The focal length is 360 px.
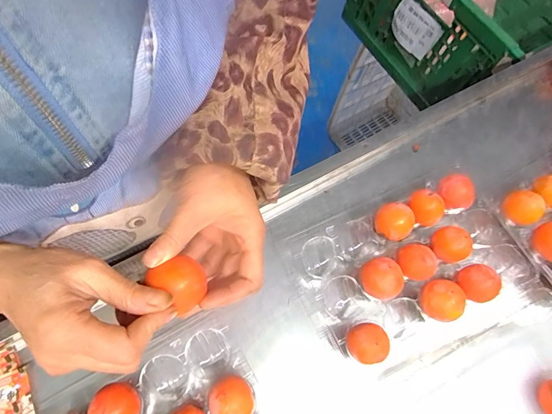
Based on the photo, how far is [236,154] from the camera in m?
0.23

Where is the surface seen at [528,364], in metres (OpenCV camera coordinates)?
(0.256, 0.160, 0.380)

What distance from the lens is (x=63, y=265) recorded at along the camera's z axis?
0.699ft

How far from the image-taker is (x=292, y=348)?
14.44 inches

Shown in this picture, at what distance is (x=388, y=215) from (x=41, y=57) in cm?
32.8

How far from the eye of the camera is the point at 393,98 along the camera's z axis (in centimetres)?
151.4

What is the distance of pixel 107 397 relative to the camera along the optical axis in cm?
28.7

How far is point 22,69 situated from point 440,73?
75.5cm

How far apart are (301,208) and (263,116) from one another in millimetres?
186

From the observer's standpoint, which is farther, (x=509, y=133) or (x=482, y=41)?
(x=482, y=41)

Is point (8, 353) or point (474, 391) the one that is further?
point (474, 391)

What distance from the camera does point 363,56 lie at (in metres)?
1.11

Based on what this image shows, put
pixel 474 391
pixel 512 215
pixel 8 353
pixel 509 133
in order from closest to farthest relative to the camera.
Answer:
pixel 8 353
pixel 474 391
pixel 512 215
pixel 509 133

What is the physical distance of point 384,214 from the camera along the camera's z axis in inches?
15.06

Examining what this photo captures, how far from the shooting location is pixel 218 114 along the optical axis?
23.1 centimetres

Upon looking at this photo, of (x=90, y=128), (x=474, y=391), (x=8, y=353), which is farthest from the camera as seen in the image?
(x=474, y=391)

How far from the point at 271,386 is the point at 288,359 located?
0.100ft

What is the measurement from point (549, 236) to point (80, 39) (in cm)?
46.4

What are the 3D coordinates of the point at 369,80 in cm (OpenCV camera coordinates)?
(32.5, -44.4, 127.7)

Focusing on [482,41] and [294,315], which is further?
[482,41]

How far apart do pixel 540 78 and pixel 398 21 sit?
30.7cm

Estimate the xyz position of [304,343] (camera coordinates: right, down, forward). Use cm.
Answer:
(2.8, 14.0, 36.9)

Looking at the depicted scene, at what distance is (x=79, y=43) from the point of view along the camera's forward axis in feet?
0.46
